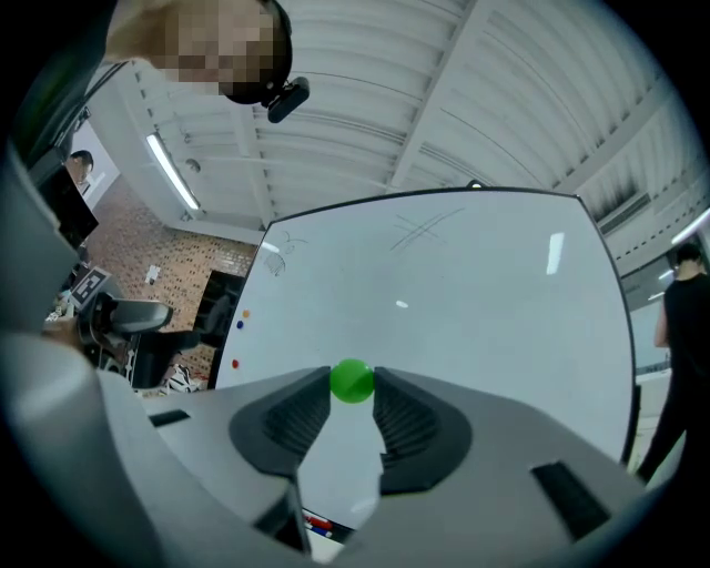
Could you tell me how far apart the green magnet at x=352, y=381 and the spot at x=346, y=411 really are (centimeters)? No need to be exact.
26
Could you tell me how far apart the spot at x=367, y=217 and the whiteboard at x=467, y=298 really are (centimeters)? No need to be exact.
34
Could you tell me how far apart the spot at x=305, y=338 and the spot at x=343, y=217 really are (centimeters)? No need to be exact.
38
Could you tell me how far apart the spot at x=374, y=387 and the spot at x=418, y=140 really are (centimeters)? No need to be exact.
157
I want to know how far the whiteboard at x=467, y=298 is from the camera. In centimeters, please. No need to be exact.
29
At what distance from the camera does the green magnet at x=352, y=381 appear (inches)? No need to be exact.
4
